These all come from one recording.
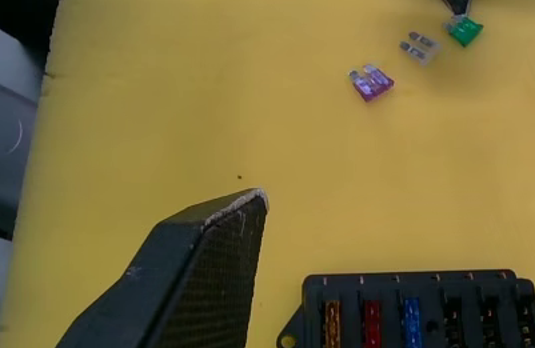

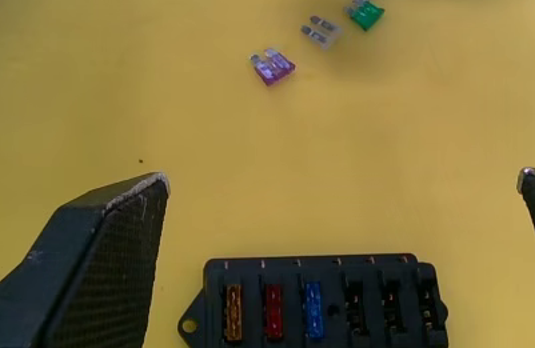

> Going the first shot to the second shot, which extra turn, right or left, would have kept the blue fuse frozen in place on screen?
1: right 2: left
2
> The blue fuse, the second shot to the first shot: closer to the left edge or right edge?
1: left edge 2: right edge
2
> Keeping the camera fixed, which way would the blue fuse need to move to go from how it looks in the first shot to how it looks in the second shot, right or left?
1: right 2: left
2
